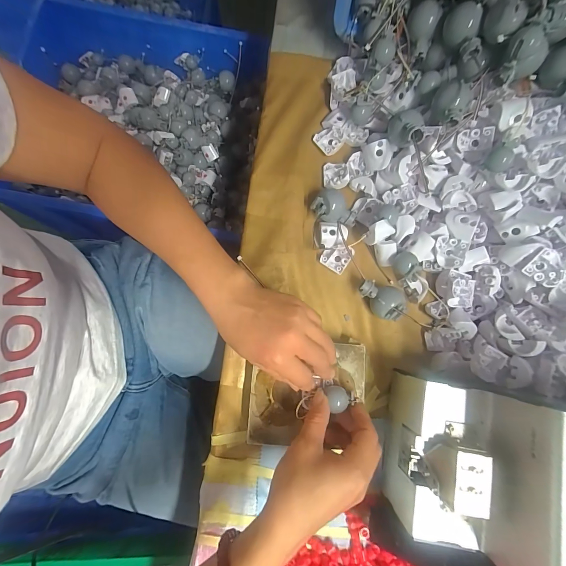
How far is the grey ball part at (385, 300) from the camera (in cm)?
33.0
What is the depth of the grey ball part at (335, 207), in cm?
34.5
